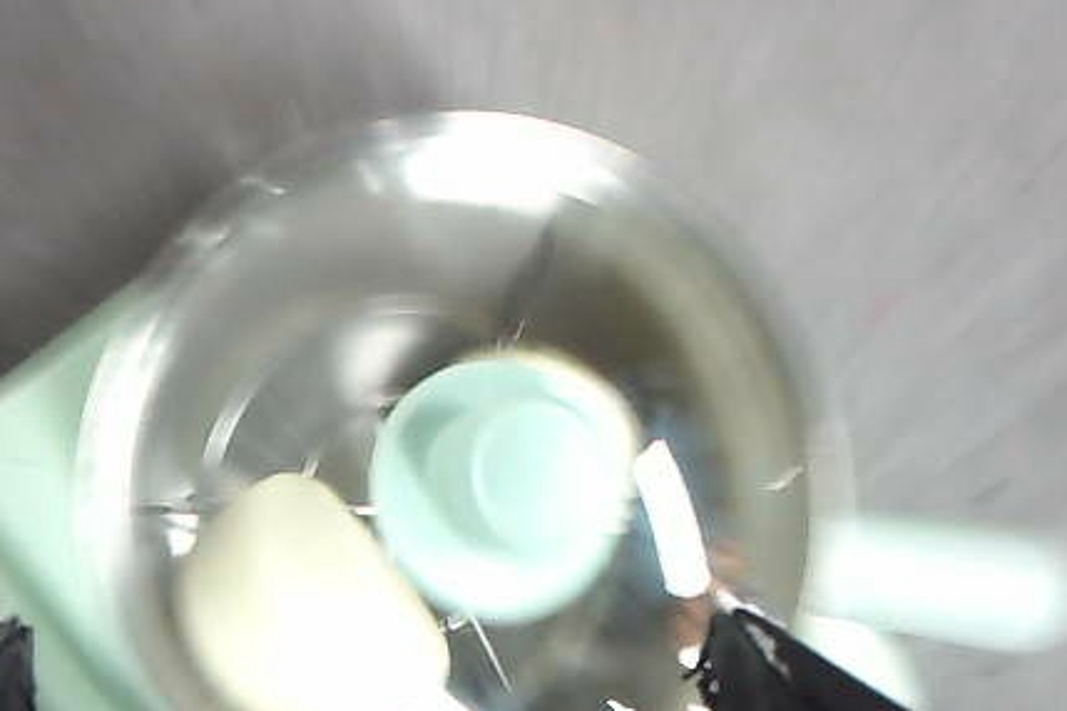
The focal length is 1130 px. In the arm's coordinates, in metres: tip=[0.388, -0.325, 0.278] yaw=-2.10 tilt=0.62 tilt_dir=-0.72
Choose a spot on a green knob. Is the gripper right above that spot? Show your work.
Green knob: at (508, 486)
Spot straight below the gripper: (315, 658)
Offset right in the picture ≈ 0.028 m
Offset up in the picture ≈ 0.027 m
Picture right, in the arm's axes = (cos(yaw), sin(yaw)) = (cos(-2.10), sin(-2.10)) = (-0.505, -0.863)
Picture up, in the arm's axes = (-sin(yaw), cos(yaw)) = (0.863, -0.505)
Move = offset right × picture right + offset up × picture up = 0.028 × (-0.505, -0.863) + 0.027 × (0.863, -0.505) = (0.009, -0.038) m
Target = tip + move = (0.388, -0.325) + (0.009, -0.038) = (0.397, -0.363) m
Distance to move = √(0.009² + (-0.038)²) = 0.039 m
Lined up (within 0.02 m)? 0.039 ≥ 0.02, so no
